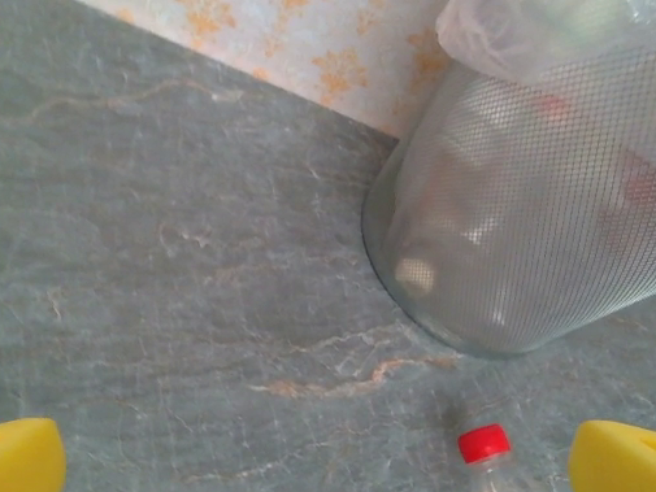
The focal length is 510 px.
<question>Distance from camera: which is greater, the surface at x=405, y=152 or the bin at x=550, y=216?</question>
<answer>the surface at x=405, y=152</answer>
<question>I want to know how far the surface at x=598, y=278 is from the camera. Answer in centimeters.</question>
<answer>about 32.3 centimeters</answer>
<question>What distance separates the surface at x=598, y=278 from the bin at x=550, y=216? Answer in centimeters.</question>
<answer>about 5.7 centimeters</answer>
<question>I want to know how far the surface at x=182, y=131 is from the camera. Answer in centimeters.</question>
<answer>about 43.2 centimeters</answer>
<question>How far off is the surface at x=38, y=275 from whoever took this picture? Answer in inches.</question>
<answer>about 12.4 inches</answer>
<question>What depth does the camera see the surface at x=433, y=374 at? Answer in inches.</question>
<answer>about 15.6 inches</answer>
